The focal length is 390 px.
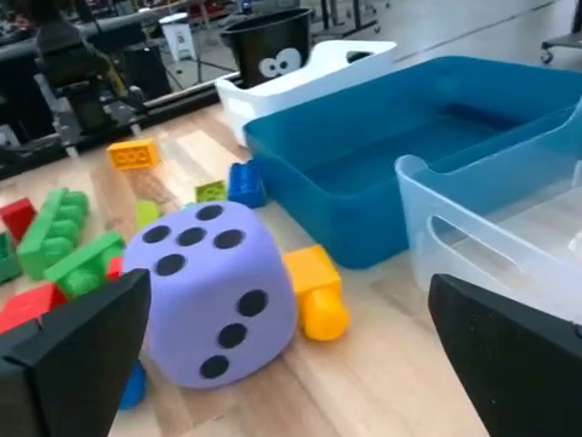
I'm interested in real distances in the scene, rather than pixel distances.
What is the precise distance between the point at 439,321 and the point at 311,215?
198 mm

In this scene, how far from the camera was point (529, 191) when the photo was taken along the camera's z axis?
0.312 m

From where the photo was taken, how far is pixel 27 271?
33.2 centimetres

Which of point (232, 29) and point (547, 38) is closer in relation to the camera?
point (232, 29)

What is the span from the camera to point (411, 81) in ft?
1.440

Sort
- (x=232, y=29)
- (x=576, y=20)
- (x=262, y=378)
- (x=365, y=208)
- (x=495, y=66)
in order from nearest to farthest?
1. (x=262, y=378)
2. (x=365, y=208)
3. (x=495, y=66)
4. (x=232, y=29)
5. (x=576, y=20)

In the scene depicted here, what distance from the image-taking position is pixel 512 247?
6.83 inches

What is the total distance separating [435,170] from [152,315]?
19.2 cm

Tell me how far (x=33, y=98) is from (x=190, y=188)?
28.78 inches

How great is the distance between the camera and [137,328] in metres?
0.094

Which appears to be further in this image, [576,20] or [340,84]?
[576,20]

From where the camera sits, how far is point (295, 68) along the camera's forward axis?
623 millimetres

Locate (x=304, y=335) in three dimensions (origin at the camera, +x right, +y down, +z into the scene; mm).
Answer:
(8, 72, 246)

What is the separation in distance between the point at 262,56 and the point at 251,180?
0.303m

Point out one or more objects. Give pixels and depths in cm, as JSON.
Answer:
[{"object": "purple die", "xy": [212, 291], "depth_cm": 18.8}]

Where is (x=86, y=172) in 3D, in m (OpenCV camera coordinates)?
(-0.291, -0.065, 0.538)

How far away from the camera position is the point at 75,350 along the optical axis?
0.067m

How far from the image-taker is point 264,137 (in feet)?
1.289
